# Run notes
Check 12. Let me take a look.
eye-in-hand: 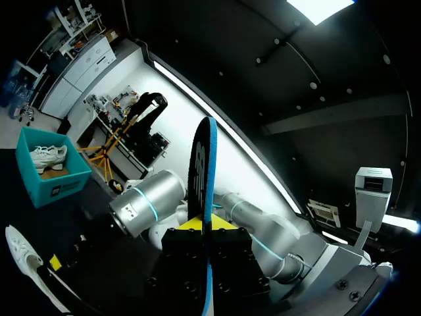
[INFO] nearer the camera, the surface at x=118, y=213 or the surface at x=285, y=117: The surface at x=118, y=213.
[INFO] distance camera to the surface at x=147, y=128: 2.11 m.
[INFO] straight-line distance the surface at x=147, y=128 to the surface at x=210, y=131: 2.31 m.
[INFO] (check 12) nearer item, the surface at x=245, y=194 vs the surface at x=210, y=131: The surface at x=210, y=131.
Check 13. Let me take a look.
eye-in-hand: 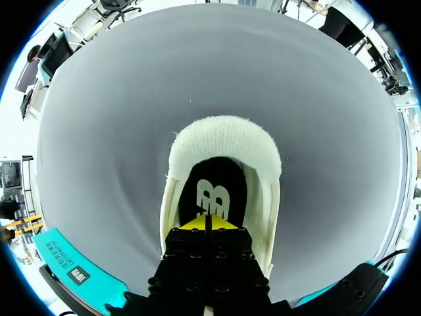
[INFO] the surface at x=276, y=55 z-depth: 0.15 m.
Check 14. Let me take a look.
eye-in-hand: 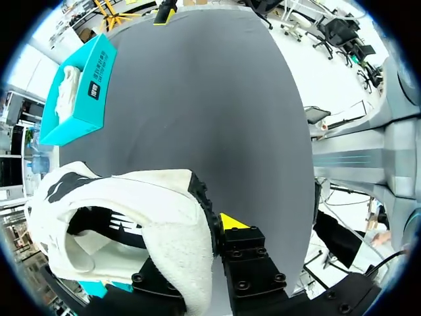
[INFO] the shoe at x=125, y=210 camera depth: 0.06 m.
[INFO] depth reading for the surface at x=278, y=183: 0.36 m.
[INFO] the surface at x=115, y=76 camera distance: 0.35 m.
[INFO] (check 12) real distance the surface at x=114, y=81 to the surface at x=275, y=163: 4.59 m.
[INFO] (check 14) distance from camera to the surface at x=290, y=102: 0.36 m.
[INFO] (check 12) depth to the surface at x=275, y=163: 3.30 m.
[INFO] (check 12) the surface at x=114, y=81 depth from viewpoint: 2.41 m.
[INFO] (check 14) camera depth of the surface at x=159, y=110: 0.35 m.
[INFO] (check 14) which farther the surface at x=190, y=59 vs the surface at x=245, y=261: The surface at x=190, y=59.
